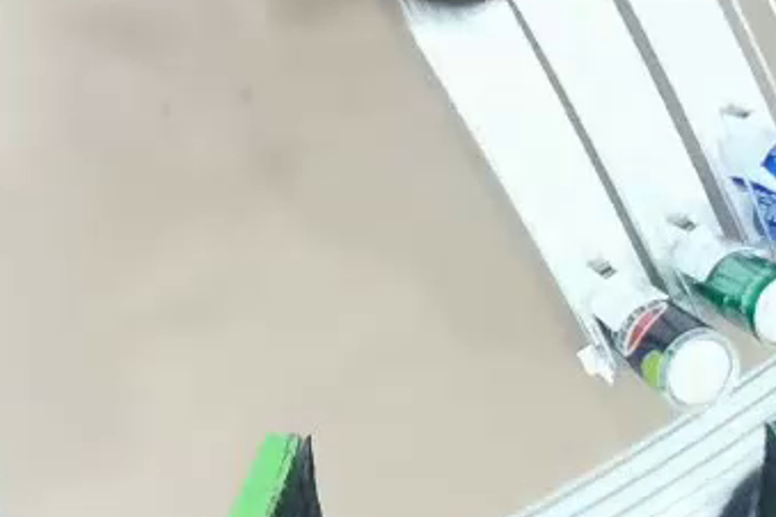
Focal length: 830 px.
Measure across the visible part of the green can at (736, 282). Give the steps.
True size ≈ 4.8 cm
Endpoints: (719, 312), (755, 253)
Size in pixels = sqrt((755 - 719)^2 + (312 - 253)^2) = 69 px
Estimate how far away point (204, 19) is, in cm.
56.7
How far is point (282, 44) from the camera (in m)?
0.58
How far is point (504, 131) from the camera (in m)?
0.60
